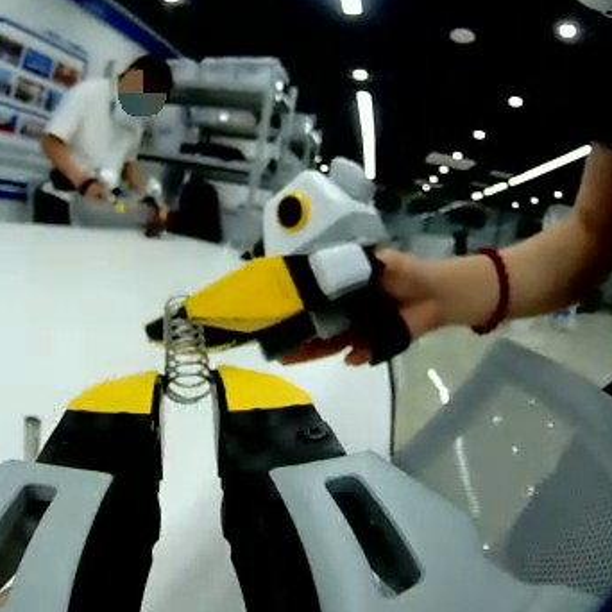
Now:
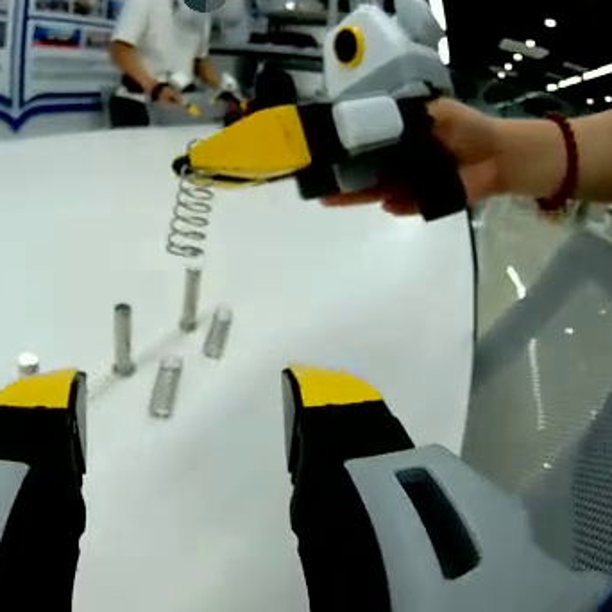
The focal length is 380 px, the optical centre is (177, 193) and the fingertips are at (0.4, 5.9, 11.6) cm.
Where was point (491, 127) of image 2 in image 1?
[430, 271]
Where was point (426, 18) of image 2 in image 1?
[362, 181]
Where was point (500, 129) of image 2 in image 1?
[438, 272]
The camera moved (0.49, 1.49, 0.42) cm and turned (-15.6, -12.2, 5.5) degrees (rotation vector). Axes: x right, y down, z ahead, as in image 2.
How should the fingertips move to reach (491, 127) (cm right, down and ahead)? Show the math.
In image 1: (430, 271)
Lens distortion: too large to triangulate
Estimated depth ≈ 17.5 cm
Right of the camera ≈ 19.7 cm
Down from the camera ≈ -4.1 cm
From the fingertips = (right, down, depth) - fingertips = (19.7, -4.1, 17.5) - (0.4, 5.9, 11.6) = (19.3, -10.0, 5.9) cm
Is that point where the fingertips would close? no
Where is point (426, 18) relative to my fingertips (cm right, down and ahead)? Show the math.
In image 1: (362, 181)
Lens distortion: too large to triangulate
Estimated depth ≈ 18.0 cm
Right of the camera ≈ 15.5 cm
Down from the camera ≈ -10.8 cm
From the fingertips = (right, down, depth) - fingertips = (15.5, -10.8, 18.0) - (0.4, 5.9, 11.6) = (15.1, -16.7, 6.4) cm
Is that point where the fingertips would close? no
